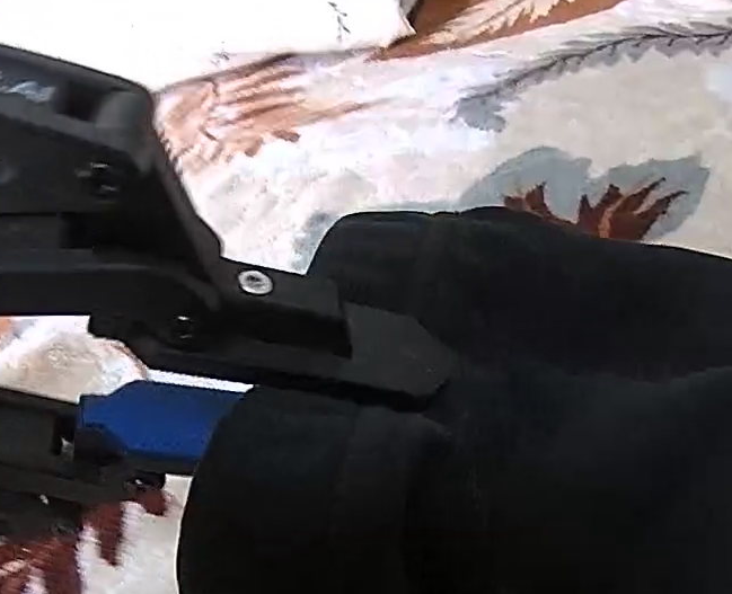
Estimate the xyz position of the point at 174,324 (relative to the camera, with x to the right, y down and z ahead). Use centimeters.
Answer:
(-2.9, 0.3, 10.5)

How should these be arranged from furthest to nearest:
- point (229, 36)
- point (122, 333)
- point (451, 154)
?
point (229, 36) > point (451, 154) > point (122, 333)

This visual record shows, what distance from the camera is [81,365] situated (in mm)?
245

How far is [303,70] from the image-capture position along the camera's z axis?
0.43 m

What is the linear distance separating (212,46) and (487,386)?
14.58 inches

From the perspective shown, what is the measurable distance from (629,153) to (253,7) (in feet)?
0.88

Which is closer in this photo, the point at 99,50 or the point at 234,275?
the point at 234,275

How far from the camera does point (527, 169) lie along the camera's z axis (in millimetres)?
262

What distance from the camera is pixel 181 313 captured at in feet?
0.34

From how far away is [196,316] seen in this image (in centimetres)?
10.4

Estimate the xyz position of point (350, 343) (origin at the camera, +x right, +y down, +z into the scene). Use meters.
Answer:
(-0.003, 0.008, 0.117)

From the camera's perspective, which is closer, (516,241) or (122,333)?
(122,333)

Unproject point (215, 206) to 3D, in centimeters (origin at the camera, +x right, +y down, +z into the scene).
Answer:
(-6.8, -4.4, 31.8)

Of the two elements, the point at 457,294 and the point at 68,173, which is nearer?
the point at 68,173

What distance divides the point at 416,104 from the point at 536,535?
273 millimetres

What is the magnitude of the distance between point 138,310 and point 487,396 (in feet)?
0.22

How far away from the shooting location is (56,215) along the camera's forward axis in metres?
0.09

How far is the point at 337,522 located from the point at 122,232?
0.171 ft

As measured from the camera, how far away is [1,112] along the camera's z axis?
0.252ft

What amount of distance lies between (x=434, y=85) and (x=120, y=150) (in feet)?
0.97

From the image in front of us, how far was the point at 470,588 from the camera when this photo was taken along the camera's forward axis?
0.10 m

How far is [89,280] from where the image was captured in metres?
0.10

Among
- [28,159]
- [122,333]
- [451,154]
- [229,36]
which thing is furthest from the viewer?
[229,36]
